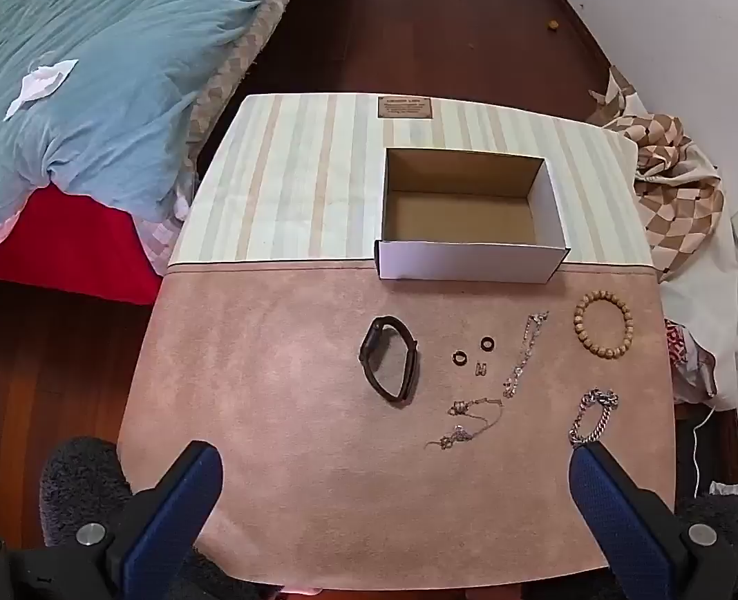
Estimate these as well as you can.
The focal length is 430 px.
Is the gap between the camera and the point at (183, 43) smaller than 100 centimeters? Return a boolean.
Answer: true
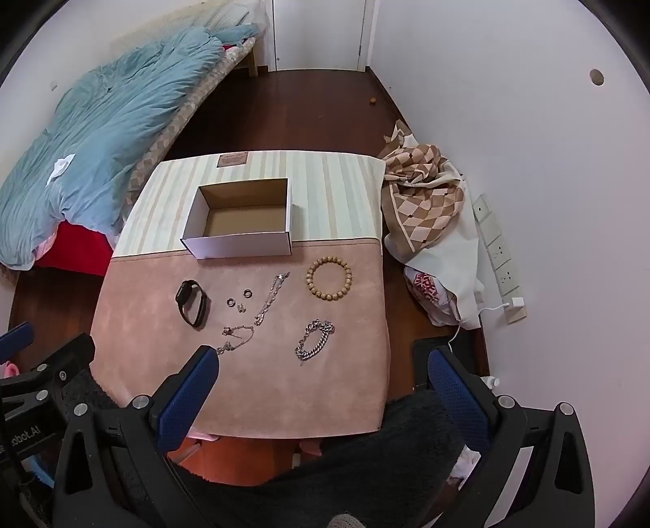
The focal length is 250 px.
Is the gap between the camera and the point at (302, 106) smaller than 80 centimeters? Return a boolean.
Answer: false
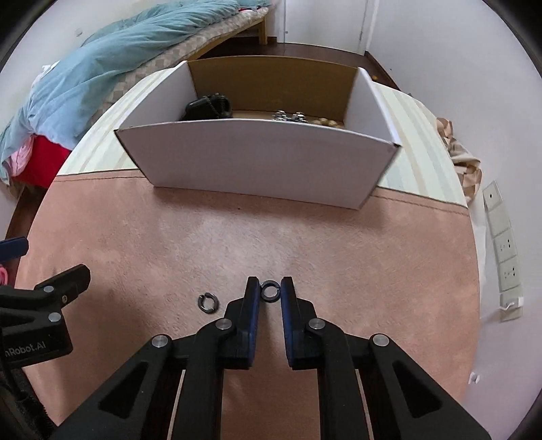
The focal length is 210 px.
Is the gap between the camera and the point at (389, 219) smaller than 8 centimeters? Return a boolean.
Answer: false
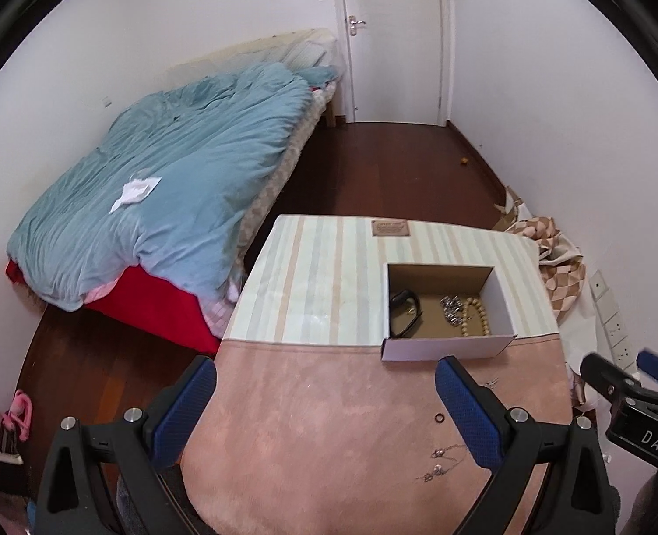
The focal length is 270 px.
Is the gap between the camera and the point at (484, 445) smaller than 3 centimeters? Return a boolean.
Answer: false
